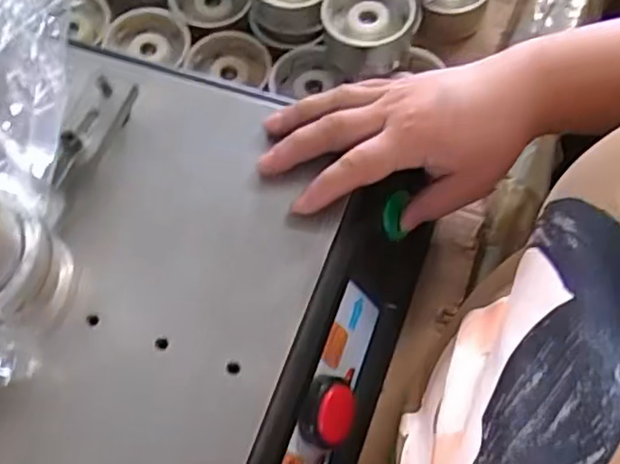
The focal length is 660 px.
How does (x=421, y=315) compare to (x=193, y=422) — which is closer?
(x=193, y=422)

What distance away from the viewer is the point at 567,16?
581mm

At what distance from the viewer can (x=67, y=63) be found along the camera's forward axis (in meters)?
0.467

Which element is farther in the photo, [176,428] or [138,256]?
[138,256]

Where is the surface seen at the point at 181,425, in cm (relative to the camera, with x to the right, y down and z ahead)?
(-7.3, 11.0, 36.9)

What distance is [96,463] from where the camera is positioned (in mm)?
358

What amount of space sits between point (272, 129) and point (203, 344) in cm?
14.7

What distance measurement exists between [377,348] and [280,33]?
0.865ft

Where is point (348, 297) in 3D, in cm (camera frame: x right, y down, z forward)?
(2.5, 4.4, 42.9)

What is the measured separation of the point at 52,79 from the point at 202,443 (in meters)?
0.260

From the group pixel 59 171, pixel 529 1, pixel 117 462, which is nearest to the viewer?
pixel 117 462

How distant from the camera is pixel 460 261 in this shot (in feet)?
1.587

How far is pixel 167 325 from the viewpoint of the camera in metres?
0.393

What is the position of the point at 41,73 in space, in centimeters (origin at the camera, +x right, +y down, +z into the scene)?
(-18.0, -10.5, 46.1)

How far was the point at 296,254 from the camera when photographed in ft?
1.346

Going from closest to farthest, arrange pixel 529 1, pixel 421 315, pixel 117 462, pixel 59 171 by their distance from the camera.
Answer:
pixel 117 462, pixel 59 171, pixel 421 315, pixel 529 1

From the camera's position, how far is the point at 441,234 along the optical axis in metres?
0.489

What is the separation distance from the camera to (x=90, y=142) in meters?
0.422

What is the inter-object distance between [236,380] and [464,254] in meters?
0.204

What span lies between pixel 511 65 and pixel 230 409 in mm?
269

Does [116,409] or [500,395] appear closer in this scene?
[500,395]

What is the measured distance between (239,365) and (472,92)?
217 millimetres

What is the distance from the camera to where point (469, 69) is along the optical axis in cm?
43.2
